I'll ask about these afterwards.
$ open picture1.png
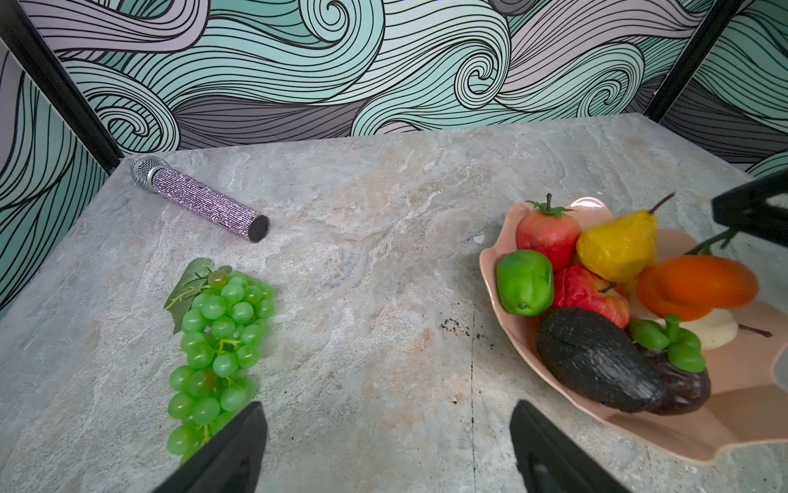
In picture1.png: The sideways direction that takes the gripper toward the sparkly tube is left.
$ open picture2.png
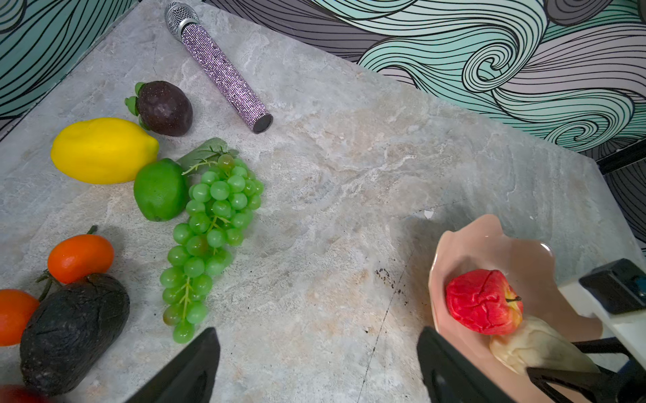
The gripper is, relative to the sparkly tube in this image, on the right.
